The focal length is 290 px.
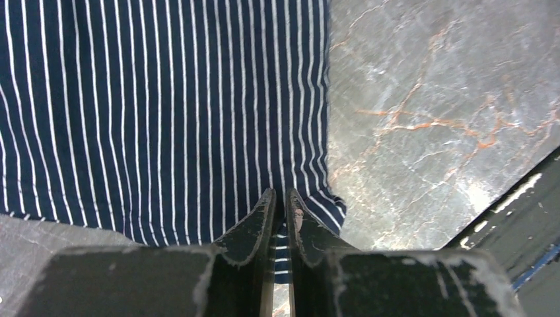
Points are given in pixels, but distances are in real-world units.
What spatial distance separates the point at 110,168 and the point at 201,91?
6.3 cm

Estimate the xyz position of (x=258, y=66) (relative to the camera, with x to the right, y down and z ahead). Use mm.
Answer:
(-14, -51, 155)

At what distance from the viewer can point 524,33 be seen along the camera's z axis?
0.194m

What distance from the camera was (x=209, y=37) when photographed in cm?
14.8

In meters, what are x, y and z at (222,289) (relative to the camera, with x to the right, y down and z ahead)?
(-0.008, 0.017, 0.037)

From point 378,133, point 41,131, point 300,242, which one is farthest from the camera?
point 378,133

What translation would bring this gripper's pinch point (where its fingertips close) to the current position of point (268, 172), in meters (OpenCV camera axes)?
(-0.007, -0.011, 0.013)

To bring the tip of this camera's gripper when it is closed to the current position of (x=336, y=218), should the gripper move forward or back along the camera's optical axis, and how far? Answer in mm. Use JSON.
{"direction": "forward", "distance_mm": 28}

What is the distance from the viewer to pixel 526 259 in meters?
0.216

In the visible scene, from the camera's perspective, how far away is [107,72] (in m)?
0.143

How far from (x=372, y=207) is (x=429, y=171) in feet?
0.155

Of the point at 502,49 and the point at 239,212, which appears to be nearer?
the point at 239,212

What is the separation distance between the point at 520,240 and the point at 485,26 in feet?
0.519

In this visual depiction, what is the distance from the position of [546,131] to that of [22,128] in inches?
12.93

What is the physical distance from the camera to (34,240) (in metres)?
0.152

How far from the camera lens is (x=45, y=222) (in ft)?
0.500

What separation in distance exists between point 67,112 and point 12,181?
44mm

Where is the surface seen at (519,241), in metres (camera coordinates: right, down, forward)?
(0.178, 0.062, 0.214)

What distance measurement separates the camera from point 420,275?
3.2cm

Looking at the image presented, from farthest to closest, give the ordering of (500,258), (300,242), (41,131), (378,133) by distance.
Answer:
(500,258) > (378,133) > (41,131) > (300,242)

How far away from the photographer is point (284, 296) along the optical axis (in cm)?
18.3

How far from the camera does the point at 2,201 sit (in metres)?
0.143

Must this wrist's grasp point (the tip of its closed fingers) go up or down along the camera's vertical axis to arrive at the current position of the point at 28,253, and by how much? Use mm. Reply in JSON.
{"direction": "down", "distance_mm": 32}

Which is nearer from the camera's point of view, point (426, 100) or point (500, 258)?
point (426, 100)

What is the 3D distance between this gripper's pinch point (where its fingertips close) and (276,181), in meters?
0.016

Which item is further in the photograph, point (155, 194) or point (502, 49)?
point (502, 49)

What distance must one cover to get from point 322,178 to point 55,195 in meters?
0.145
